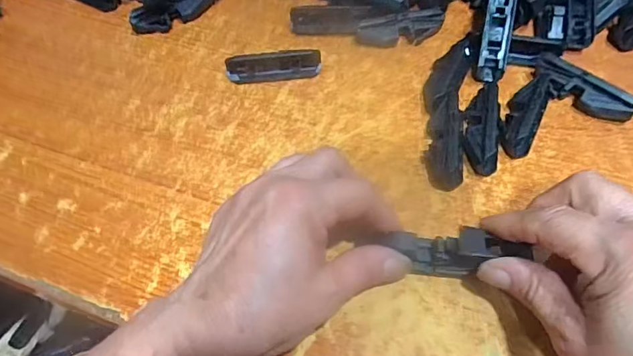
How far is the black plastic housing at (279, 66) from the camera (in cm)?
37.1
